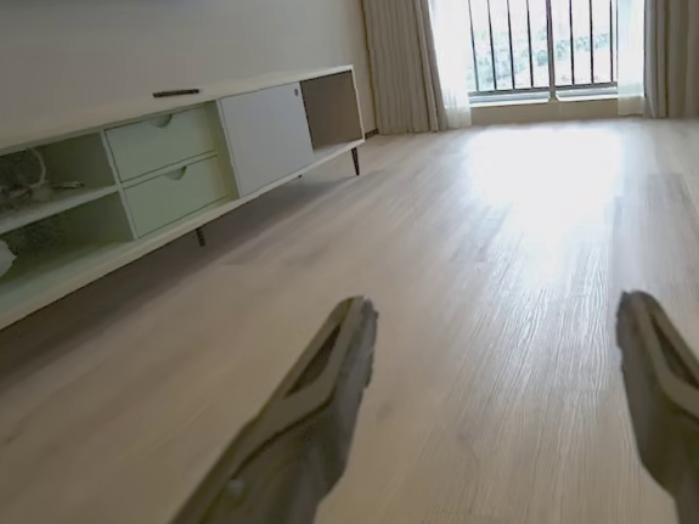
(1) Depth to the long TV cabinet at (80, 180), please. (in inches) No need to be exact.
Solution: ~65 inches
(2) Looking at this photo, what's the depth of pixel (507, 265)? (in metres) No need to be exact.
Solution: ~1.56 metres
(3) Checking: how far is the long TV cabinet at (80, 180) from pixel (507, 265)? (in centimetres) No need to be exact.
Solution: ~108 centimetres
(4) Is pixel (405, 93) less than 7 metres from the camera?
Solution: yes
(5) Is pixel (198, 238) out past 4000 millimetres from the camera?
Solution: no
